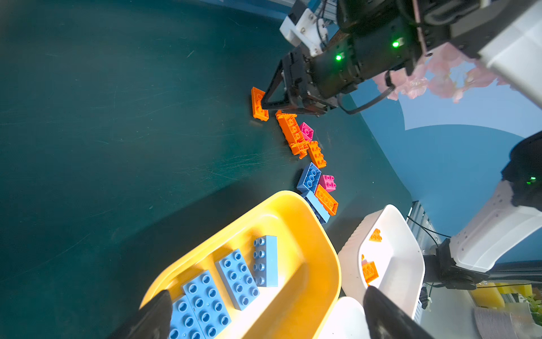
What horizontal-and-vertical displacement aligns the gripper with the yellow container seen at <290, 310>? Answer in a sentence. The offset is 3.8 cm to the right and 19.4 cm down.
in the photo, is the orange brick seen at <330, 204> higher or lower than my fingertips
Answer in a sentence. In the photo, the orange brick seen at <330, 204> appears higher than the fingertips.
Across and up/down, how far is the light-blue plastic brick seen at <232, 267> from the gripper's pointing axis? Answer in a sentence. To line the gripper up with the light-blue plastic brick seen at <232, 267> in its own frame, it should move 4.2 cm to the left and 10.9 cm down.
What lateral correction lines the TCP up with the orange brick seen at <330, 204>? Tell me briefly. 14.1 cm to the right, more or less.
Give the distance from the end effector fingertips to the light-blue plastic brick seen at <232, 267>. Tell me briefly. roughly 16.4 cm
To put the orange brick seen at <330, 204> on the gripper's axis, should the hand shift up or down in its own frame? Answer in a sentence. In the tool frame, the vertical direction toward the orange brick seen at <330, 204> is down.
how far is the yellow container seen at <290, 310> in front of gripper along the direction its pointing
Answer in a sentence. It's 11.7 cm.
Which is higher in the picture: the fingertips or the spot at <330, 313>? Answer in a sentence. The fingertips are higher in the picture.
